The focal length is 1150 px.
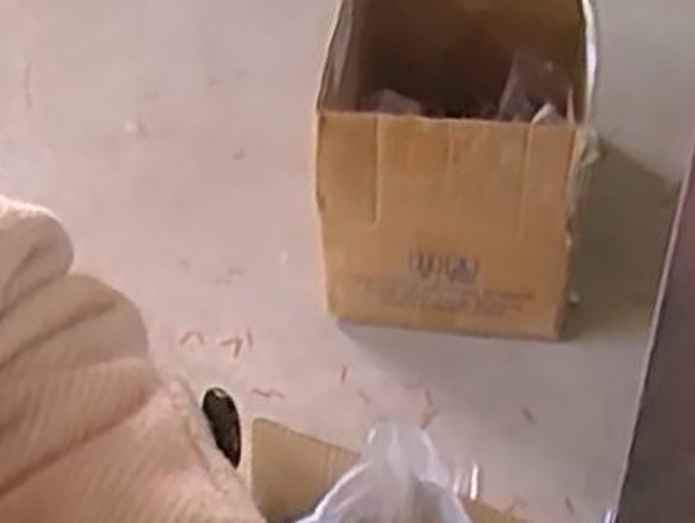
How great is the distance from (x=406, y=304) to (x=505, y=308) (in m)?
0.111

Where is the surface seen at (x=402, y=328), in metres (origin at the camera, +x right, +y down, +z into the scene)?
(0.064, 0.077, 1.314)

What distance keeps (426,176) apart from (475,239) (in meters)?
0.088

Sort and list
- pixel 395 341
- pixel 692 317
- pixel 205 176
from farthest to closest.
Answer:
pixel 205 176 > pixel 395 341 > pixel 692 317

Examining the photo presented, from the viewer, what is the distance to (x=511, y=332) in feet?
4.241

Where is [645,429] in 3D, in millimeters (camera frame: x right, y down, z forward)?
(108, 61, 406)

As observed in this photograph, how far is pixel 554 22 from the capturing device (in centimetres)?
134.1

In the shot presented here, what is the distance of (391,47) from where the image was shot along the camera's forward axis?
143.0 cm

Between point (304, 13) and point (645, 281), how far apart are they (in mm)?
601

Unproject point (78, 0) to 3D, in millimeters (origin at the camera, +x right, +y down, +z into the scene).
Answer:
(-404, -393, 1849)

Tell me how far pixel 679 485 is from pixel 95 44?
1.591 m

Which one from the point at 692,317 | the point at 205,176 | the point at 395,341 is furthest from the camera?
the point at 205,176

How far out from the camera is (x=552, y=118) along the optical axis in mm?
1113

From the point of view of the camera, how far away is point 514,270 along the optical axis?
47.91 inches

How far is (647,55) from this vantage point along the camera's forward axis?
1659 mm

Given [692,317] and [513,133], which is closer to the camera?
[692,317]

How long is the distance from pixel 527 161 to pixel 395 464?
389 mm

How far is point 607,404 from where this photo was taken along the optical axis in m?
1.236

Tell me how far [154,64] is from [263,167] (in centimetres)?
37.4

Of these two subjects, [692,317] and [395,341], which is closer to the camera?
[692,317]

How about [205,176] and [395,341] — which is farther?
[205,176]

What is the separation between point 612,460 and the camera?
1209 millimetres

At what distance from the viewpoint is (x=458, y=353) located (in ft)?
4.281
